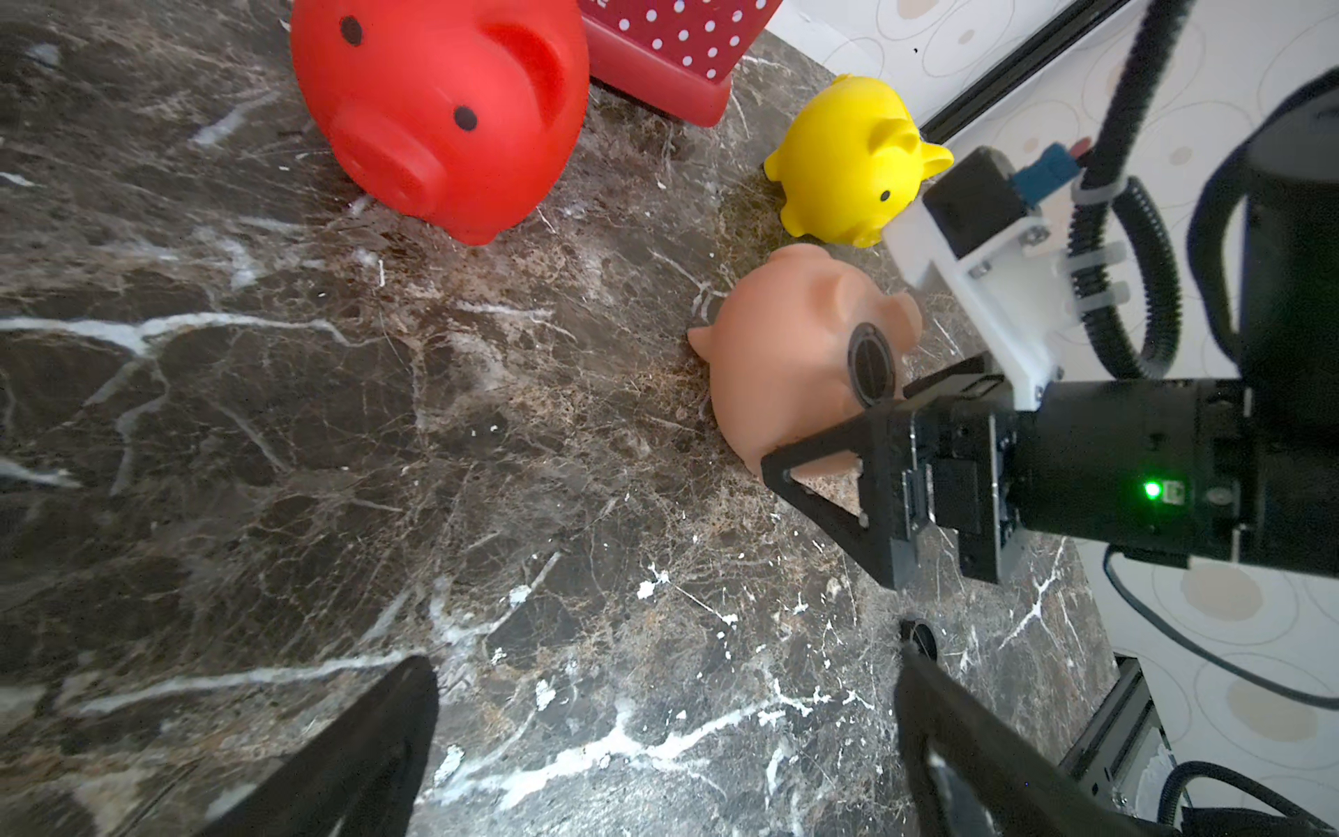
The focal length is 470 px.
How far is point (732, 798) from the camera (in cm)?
23.1
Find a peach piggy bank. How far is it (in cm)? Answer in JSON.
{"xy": [806, 341], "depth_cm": 23.3}
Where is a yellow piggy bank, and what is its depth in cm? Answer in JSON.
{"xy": [853, 161], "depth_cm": 34.4}
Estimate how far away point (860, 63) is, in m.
0.612
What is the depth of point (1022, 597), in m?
0.456
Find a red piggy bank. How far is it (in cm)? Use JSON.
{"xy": [443, 88], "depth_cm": 15.4}
